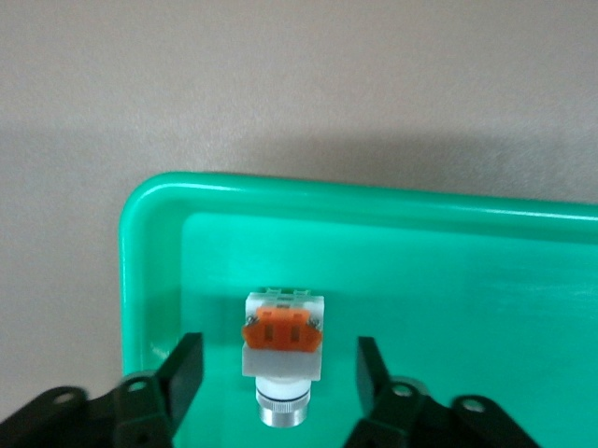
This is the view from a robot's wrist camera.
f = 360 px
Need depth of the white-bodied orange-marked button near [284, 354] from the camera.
6.4 in

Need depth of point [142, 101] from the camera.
6.9 in

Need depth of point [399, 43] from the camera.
6.5 in

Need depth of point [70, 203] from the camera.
7.3 in

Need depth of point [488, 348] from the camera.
7.4 in

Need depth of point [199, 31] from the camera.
6.6 in

